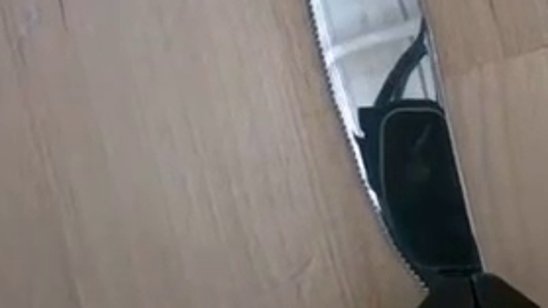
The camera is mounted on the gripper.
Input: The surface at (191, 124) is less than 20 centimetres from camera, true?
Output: Yes.
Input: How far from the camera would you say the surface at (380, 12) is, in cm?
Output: About 9.2 centimetres.
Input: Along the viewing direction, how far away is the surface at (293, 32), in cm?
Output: About 9.6 centimetres.
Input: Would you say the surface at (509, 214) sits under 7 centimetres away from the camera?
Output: No.
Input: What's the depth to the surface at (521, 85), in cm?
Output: About 9.1 centimetres.
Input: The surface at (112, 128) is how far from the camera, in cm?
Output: About 10.2 centimetres.
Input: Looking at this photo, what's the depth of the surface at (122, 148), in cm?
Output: About 10.1 centimetres.
